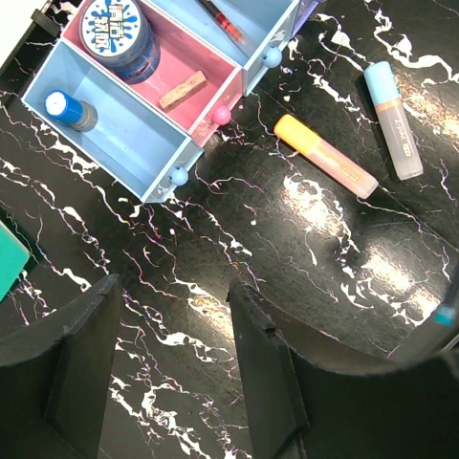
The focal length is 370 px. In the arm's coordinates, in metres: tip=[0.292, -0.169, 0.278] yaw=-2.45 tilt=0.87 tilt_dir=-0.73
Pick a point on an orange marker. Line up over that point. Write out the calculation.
Orange marker: pixel (324, 156)
Where the gripper would land: (219, 249)
Offset right in the image ~ 0.106 m
Offset up in the image ~ 0.098 m
Image right, in the arm's axes = (cos(yaw), sin(yaw)) = (cos(-2.45), sin(-2.45)) = (-0.770, -0.638)
Image up, in the arm's axes = (-sin(yaw), cos(yaw)) = (0.638, -0.770)
Move = offset right * image right + offset up * image up = 0.106 * (-0.770, -0.638) + 0.098 * (0.638, -0.770) = (-0.019, -0.143) m
Target = tip + move = (0.292, -0.169) + (-0.019, -0.143) = (0.273, -0.312) m
Distance to move = sqrt((-0.019)**2 + (-0.143)**2) = 0.144 m
Lined up already (within 0.02 m)? 0.144 >= 0.02, so no
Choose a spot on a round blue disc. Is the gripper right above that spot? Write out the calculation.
Round blue disc: pixel (120, 32)
Where the gripper would land: (219, 249)
Offset right in the image ~ -0.092 m
Offset up in the image ~ 0.206 m
Image right, in the arm's axes = (cos(yaw), sin(yaw)) = (cos(-2.45), sin(-2.45)) = (-0.770, -0.638)
Image up, in the arm's axes = (-sin(yaw), cos(yaw)) = (0.638, -0.770)
Move = offset right * image right + offset up * image up = -0.092 * (-0.770, -0.638) + 0.206 * (0.638, -0.770) = (0.202, -0.100) m
Target = tip + move = (0.292, -0.169) + (0.202, -0.100) = (0.494, -0.269) m
Distance to move = sqrt(0.202**2 + (-0.100)**2) = 0.225 m
Lined up (within 0.02 m)? 0.225 >= 0.02, so no
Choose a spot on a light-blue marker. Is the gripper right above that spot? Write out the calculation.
Light-blue marker: pixel (394, 119)
Where the gripper would land: (219, 249)
Offset right in the image ~ 0.171 m
Offset up in the image ~ 0.134 m
Image right, in the arm's axes = (cos(yaw), sin(yaw)) = (cos(-2.45), sin(-2.45)) = (-0.770, -0.638)
Image up, in the arm's axes = (-sin(yaw), cos(yaw)) = (0.638, -0.770)
Move = offset right * image right + offset up * image up = 0.171 * (-0.770, -0.638) + 0.134 * (0.638, -0.770) = (-0.046, -0.212) m
Target = tip + move = (0.292, -0.169) + (-0.046, -0.212) = (0.246, -0.381) m
Distance to move = sqrt((-0.046)**2 + (-0.212)**2) = 0.217 m
Lined up (within 0.02 m)? 0.217 >= 0.02, so no
